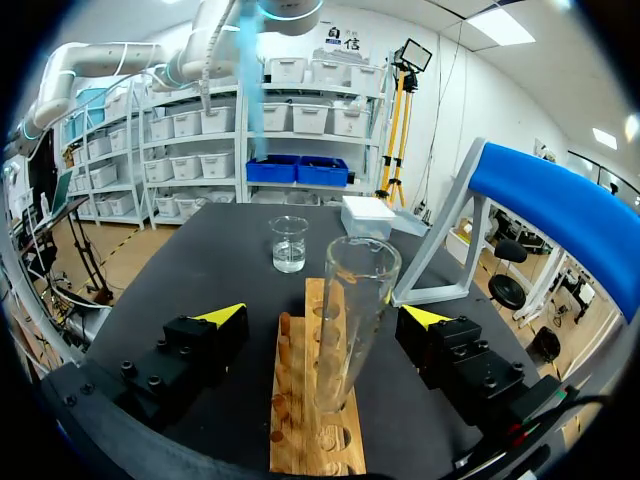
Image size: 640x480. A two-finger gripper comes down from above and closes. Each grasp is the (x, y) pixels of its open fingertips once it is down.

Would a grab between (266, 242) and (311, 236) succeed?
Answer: Yes

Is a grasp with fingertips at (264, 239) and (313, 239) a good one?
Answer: Yes

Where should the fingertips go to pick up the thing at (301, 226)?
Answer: [[264, 239], [313, 239]]

